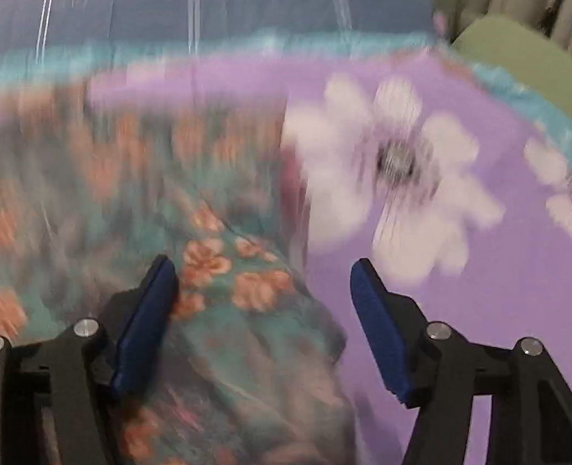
distance from camera to the surface at (110, 11) ... 0.476 m
the surface at (22, 30) z-depth ... 0.421 m
depth of the surface at (364, 249) ... 0.250 m
foreground pick, the surface at (249, 84) vs the surface at (503, 206) ... The surface at (503, 206)
the surface at (189, 84) camera depth ... 0.357 m
3D distance between the surface at (249, 84) and the surface at (424, 78) ... 0.251 m
the surface at (110, 11) to the surface at (22, 30) dist ... 0.194 m
